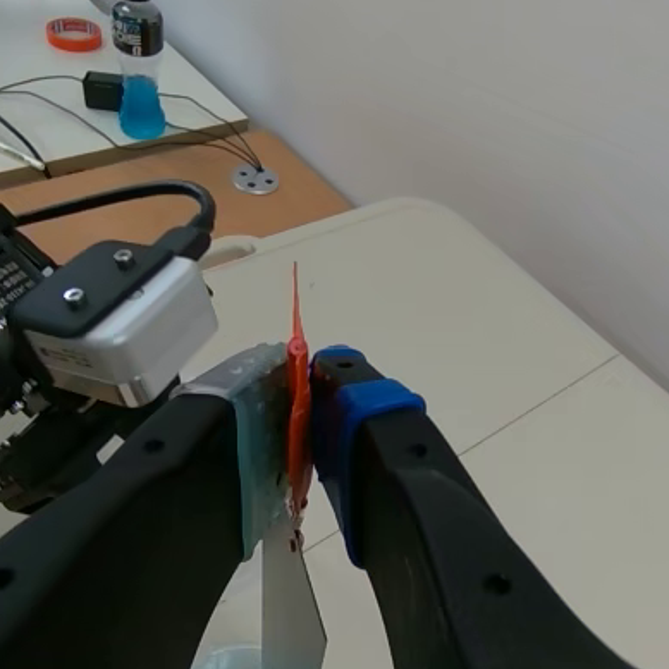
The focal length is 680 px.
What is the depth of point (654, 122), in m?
0.647
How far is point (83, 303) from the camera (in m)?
0.183
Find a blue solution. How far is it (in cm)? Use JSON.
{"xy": [141, 109], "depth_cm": 105.5}
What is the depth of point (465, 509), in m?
0.077
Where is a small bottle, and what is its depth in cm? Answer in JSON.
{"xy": [138, 19], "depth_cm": 93.0}
